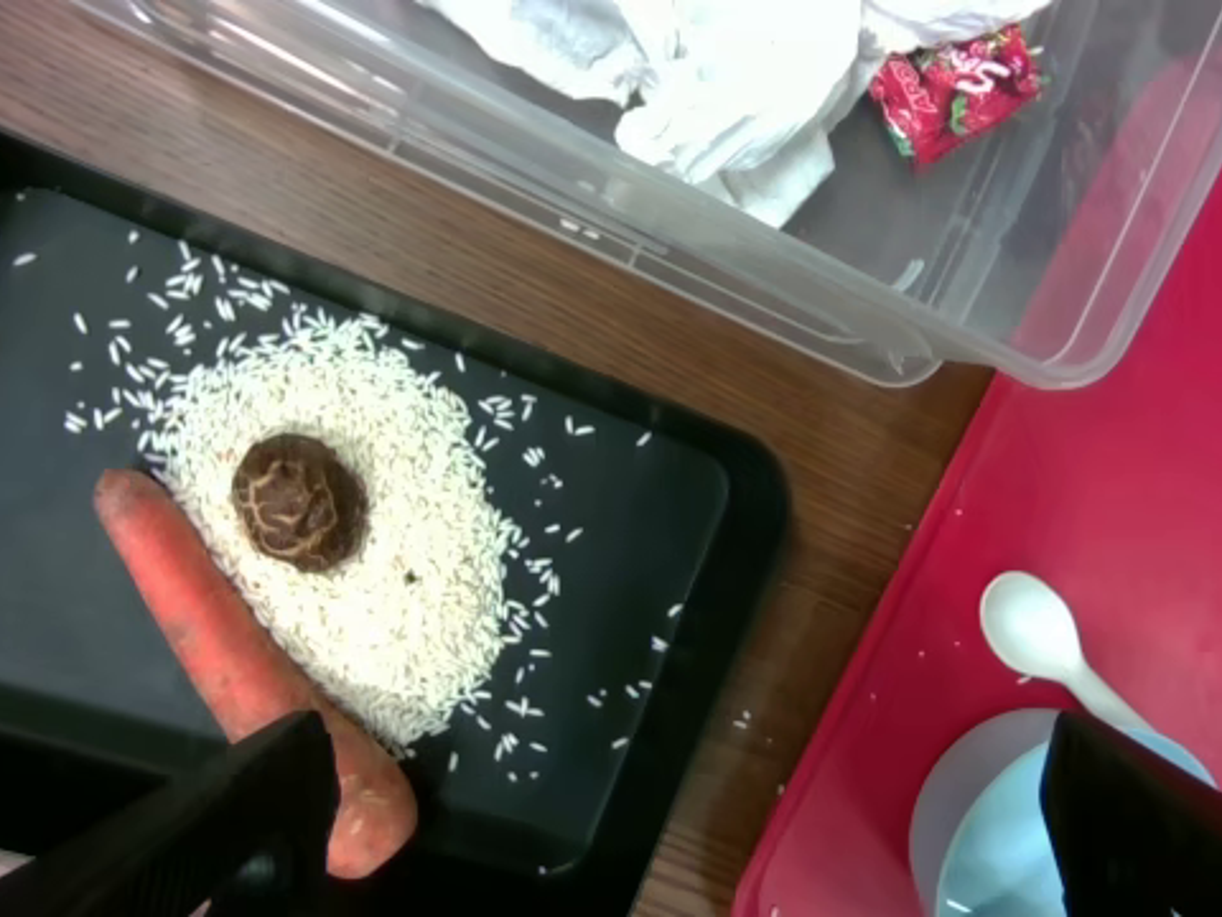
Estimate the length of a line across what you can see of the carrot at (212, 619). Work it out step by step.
Physical span ≈ 14.7 cm
Opposite edges: (103, 474), (390, 854)
Apparent span = √((390 − 103)² + (854 − 474)²) = 476 px
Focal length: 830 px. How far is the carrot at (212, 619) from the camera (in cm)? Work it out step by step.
Depth = focal length × physical span ÷ apparent span = 830 × 14.7 ÷ 476 = 25.6 cm
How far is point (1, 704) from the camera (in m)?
0.260
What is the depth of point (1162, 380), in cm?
33.0
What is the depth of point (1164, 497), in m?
0.335
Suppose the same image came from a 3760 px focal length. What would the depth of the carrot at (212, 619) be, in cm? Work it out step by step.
Depth = focal length × physical span ÷ apparent span = 3760 × 14.7 ÷ 476 = 116.1 cm
